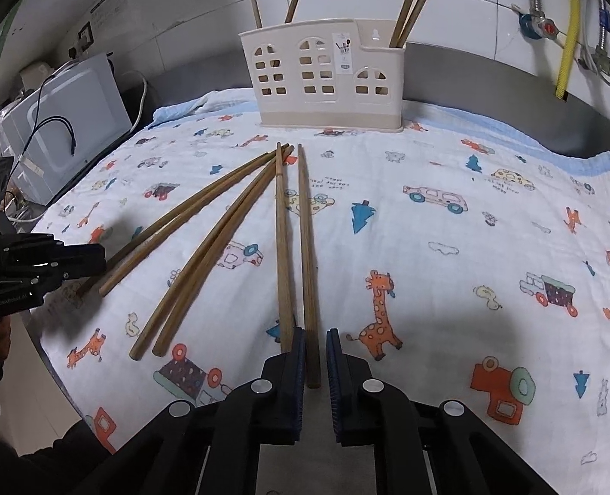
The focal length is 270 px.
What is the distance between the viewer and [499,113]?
0.293 m

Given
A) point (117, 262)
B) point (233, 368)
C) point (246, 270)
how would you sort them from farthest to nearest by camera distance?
point (117, 262) → point (246, 270) → point (233, 368)

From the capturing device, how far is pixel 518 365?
99mm

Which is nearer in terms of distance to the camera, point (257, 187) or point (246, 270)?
point (246, 270)

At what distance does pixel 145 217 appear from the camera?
0.763 ft

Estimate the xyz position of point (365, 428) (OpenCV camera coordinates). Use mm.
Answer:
(17, 50, 60)

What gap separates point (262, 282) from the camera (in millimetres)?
160

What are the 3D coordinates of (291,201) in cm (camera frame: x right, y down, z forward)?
(-1.1, -3.7, 21.0)

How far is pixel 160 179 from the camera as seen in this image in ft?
0.922

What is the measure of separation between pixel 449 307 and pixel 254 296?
11.5 cm

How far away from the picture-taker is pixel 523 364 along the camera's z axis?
0.321 feet

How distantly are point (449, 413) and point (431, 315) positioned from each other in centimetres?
7.9

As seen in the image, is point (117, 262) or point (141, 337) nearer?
point (141, 337)

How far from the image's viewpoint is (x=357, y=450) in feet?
0.294

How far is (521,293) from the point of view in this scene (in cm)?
12.7

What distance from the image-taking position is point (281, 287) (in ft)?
0.502

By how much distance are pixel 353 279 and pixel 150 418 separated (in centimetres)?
14.6

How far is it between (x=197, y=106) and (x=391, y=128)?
39.3cm

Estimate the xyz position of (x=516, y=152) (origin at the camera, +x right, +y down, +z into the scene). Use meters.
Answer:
(0.279, -0.135, 0.251)

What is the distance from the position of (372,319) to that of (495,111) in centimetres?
40.0

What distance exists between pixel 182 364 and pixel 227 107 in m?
0.449

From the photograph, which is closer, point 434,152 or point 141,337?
point 141,337

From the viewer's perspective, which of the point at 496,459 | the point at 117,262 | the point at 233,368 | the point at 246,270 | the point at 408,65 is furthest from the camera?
the point at 408,65
